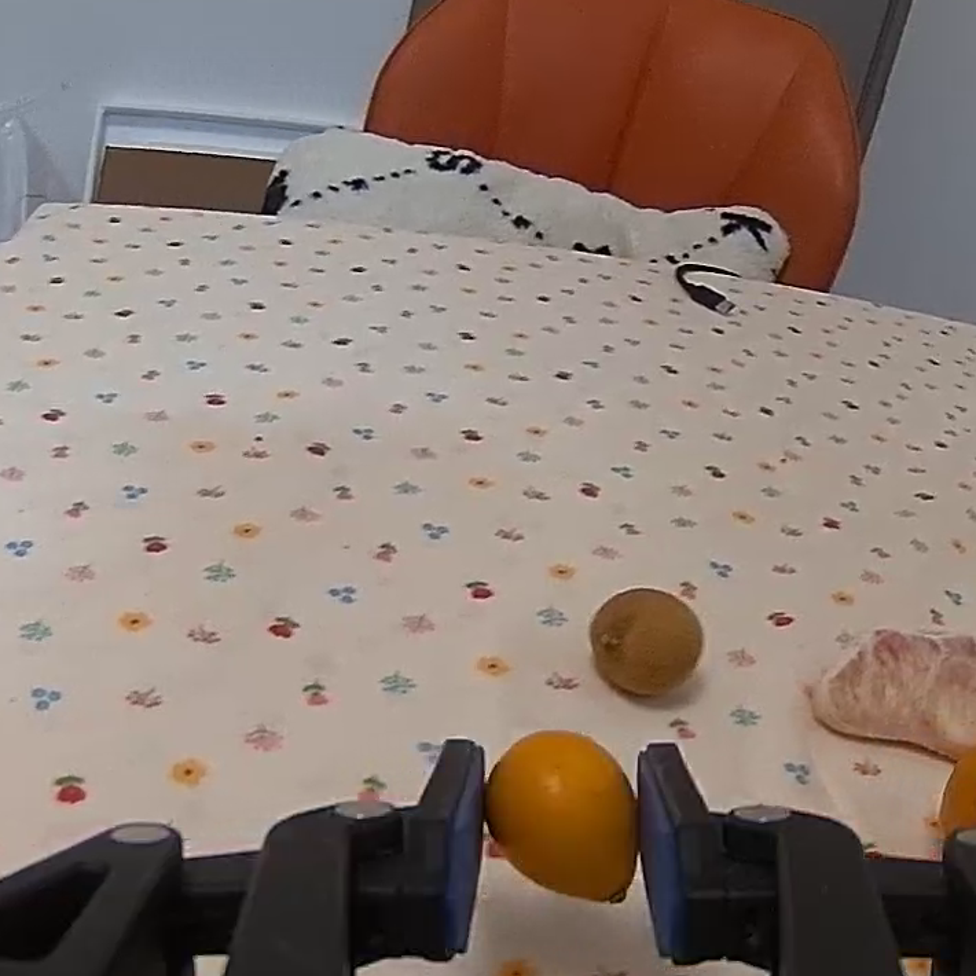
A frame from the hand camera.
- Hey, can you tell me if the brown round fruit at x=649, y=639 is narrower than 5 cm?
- Yes.
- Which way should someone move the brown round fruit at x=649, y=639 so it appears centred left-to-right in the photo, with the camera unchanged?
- Left.
